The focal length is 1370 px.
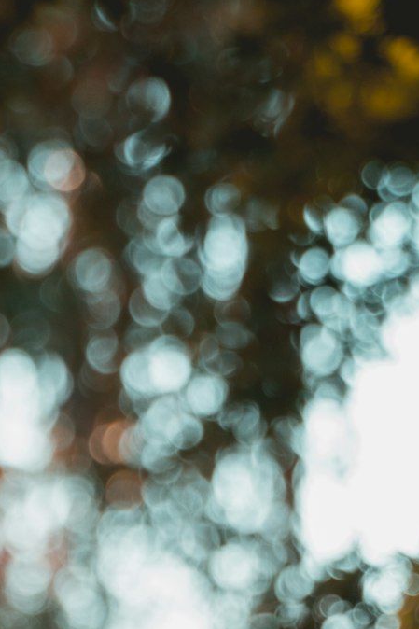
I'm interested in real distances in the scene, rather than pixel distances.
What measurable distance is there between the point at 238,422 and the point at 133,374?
146 cm

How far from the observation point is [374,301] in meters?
3.87

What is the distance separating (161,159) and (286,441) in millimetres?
1165

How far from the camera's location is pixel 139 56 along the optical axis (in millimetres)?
4369

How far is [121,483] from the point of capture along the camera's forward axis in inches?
261

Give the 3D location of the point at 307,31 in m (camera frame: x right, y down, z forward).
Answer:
(0.27, -0.76, 3.77)

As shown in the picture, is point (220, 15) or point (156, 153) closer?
point (156, 153)

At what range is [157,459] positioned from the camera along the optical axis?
18.8 ft

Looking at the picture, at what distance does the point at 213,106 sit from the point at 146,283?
1926 mm

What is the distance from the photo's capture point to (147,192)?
5.33 meters

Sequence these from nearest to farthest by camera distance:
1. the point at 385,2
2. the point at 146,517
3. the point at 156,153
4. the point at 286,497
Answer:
the point at 385,2, the point at 156,153, the point at 286,497, the point at 146,517

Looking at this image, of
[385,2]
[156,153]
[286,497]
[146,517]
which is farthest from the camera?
[146,517]

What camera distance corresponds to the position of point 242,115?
13.1 ft

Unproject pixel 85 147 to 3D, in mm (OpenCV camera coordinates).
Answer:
(-487, -651, 5436)

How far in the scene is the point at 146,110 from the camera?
4.91 m

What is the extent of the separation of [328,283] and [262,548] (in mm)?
1480

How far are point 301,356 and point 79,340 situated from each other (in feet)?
8.29

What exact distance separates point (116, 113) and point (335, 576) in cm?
275

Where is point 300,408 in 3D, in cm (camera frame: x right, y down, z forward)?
(29, 30, 443)

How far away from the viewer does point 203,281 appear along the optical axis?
5184 millimetres

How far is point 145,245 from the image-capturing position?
5924mm

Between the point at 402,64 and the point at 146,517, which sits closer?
the point at 402,64

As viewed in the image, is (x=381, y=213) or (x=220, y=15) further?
(x=220, y=15)
